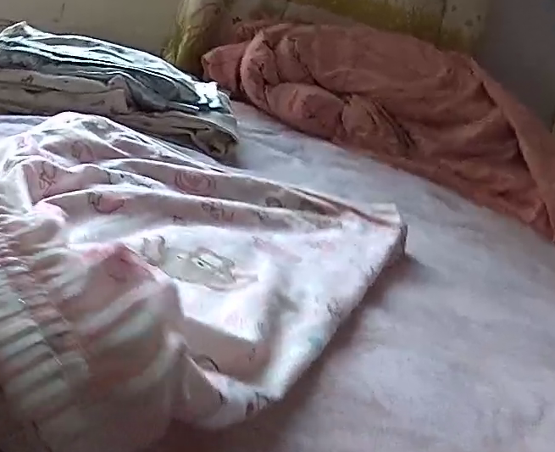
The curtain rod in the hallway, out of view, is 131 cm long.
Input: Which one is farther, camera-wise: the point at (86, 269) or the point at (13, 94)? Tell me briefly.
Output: Probably the point at (13, 94).
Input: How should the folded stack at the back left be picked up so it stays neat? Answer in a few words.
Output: Support it from underneath, keeping it level.
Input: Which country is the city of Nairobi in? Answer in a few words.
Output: Kenya
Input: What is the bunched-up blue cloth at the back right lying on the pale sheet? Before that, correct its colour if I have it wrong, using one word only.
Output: Pink
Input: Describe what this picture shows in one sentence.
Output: A pale printed garment with a gathered edge lies on a light sheet, with a stack of folded fabric and a bunched-up cloth behind it.
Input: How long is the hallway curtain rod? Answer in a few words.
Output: 131 cm
